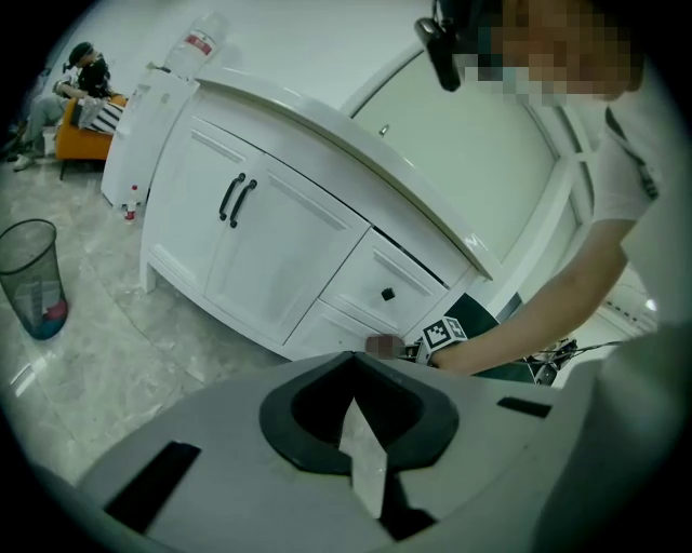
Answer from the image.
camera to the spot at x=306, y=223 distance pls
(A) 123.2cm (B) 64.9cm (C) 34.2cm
(C) 34.2cm
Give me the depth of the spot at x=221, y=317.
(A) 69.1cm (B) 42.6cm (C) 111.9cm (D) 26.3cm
(B) 42.6cm
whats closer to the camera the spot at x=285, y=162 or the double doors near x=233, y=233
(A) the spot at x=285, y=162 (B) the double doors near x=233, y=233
(A) the spot at x=285, y=162
